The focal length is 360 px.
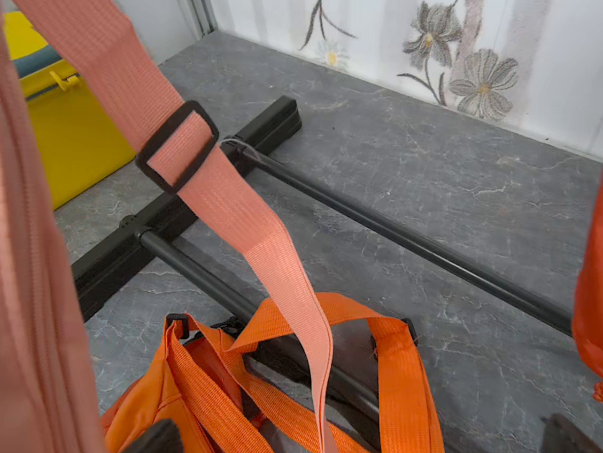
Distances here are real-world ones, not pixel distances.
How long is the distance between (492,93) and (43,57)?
58.4 cm

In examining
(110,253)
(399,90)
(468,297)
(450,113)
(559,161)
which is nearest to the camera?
(468,297)

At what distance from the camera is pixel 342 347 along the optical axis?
0.355 meters

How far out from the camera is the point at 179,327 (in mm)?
337

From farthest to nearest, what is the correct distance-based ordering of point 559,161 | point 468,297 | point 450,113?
point 450,113 > point 559,161 > point 468,297

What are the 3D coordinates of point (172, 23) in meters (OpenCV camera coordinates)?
(-0.256, -0.386, 0.795)

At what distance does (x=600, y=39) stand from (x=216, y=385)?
0.564m

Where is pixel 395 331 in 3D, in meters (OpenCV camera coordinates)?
(0.094, 0.095, 0.341)

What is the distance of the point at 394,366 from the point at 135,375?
0.249 m

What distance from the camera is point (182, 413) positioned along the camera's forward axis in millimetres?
297

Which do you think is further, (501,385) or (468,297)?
(468,297)

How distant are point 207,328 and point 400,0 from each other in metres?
0.512

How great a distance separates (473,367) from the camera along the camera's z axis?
1.063 ft

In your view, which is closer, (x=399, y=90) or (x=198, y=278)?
(x=198, y=278)

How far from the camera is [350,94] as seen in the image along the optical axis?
2.050 feet

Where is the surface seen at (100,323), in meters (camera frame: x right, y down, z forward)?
(-0.208, 0.096, 0.414)

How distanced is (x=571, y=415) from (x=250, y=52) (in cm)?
74.2

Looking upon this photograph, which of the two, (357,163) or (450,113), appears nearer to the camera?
(357,163)

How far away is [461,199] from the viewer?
451 millimetres

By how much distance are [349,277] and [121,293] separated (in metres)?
0.254

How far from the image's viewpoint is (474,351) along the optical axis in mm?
332

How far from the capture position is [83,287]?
402 millimetres

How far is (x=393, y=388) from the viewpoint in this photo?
29.4cm
